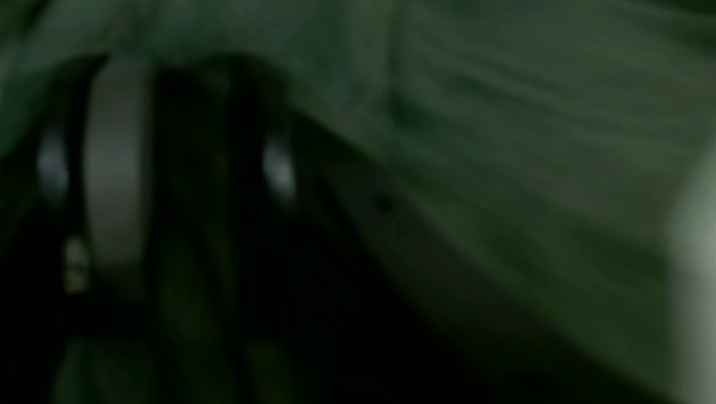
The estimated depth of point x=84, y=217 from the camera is 8.5 centimetres.
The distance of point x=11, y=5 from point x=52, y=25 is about 0.9 centimetres.
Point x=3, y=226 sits 7.1 centimetres from the camera.
